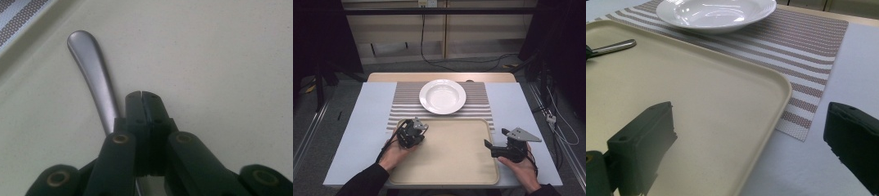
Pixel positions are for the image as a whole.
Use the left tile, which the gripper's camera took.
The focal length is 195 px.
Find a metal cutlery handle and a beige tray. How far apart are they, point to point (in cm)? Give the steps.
Metal cutlery handle: at (91, 63), depth ≈ 12.6 cm
Beige tray: at (222, 55), depth ≈ 12.4 cm
Offset in the image plane ≈ 8.5 cm
Depth offset = 12.6 - 12.4 = 0.2 cm
Straight-line distance = √(offset in the image plane² + depth offset²) = √(8.5² + 0.2²) = 8.5 cm
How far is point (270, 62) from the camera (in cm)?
12.1
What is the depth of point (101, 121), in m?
0.118
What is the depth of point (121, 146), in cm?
6.7
